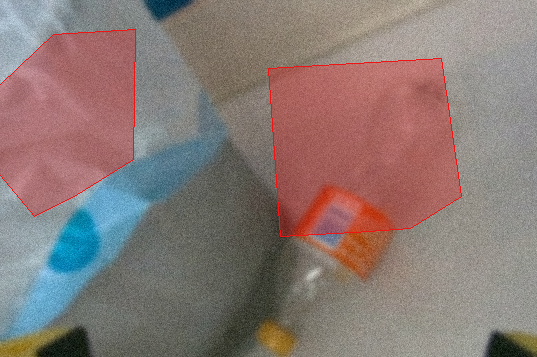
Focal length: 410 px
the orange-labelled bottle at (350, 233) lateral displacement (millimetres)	48 right
